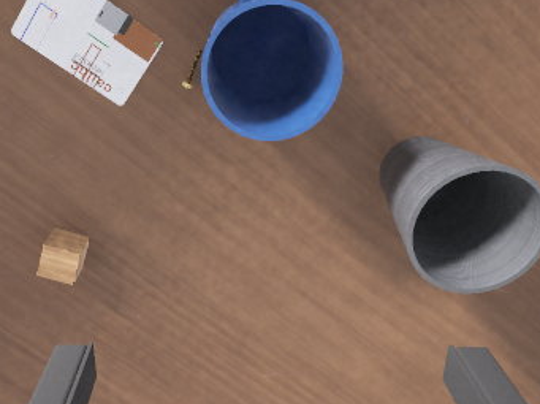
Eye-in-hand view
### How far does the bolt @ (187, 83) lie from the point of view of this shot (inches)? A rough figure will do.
~13 in

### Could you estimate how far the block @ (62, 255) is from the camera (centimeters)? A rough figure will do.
~35 cm

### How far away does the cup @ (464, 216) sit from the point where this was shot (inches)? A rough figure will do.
~14 in

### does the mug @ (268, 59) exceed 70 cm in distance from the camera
No

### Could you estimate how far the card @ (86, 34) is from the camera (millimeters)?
~318 mm

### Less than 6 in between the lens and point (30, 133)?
No

